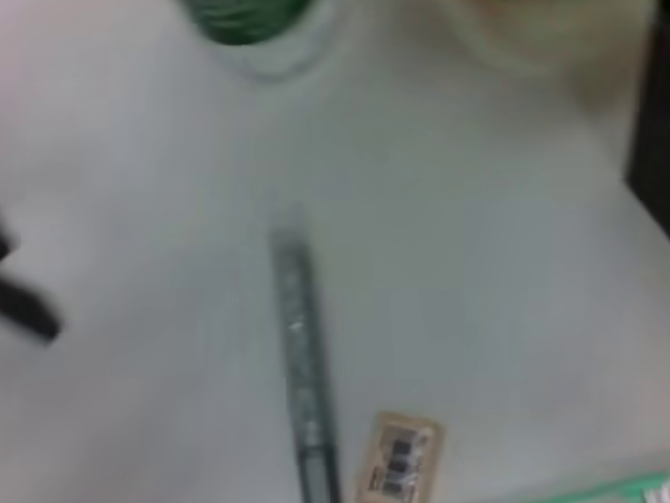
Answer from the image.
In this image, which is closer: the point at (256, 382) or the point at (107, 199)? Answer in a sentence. The point at (256, 382) is in front.
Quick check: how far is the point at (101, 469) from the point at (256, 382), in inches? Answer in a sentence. The distance is about 2.6 in.
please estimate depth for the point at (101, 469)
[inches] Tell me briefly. 12.5 in from the camera.
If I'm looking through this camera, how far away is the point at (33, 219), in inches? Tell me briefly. Close to 14.5 in.
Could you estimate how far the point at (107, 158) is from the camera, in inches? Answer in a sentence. Its depth is about 14.6 in.
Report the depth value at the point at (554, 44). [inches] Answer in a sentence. The camera is 13.1 in from the point at (554, 44).
